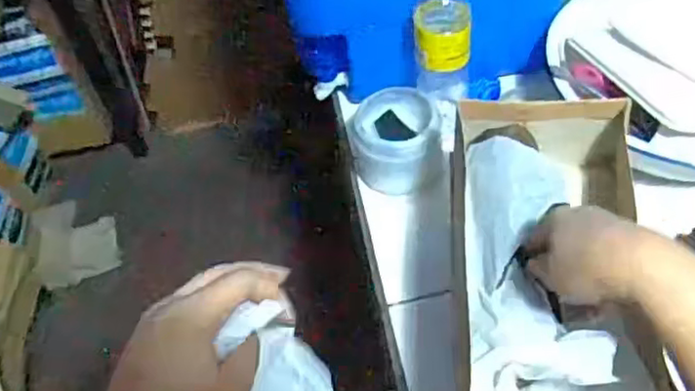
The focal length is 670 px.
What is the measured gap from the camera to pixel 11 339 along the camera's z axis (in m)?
1.370

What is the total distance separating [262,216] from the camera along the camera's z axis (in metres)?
2.219

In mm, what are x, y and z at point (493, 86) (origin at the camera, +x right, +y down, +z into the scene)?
(180, -134, 804)

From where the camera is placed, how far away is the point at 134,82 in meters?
1.969

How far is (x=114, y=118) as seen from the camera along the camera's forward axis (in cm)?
198.4

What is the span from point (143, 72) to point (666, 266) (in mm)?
1837

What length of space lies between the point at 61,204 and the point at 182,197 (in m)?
0.335

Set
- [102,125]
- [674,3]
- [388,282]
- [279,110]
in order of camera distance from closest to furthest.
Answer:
1. [388,282]
2. [674,3]
3. [102,125]
4. [279,110]

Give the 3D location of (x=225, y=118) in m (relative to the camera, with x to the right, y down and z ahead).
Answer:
(-0.366, -0.238, 2.120)

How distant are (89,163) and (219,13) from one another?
21.78 inches

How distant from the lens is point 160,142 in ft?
6.799

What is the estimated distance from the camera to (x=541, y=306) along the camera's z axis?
1.520ft

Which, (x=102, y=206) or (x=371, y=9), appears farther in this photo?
(x=102, y=206)

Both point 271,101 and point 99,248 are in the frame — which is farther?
point 271,101

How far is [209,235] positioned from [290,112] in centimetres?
46.1

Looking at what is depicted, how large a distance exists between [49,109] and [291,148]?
27.62 inches

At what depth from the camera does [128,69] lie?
1.944 m

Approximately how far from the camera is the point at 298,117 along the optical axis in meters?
2.146

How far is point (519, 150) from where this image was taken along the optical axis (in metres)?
0.549

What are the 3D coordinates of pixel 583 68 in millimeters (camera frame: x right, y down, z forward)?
(258, -139, 704)

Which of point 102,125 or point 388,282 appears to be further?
point 102,125

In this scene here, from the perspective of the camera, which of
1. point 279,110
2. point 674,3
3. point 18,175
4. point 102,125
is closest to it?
point 674,3

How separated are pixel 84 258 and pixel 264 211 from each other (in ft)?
1.950
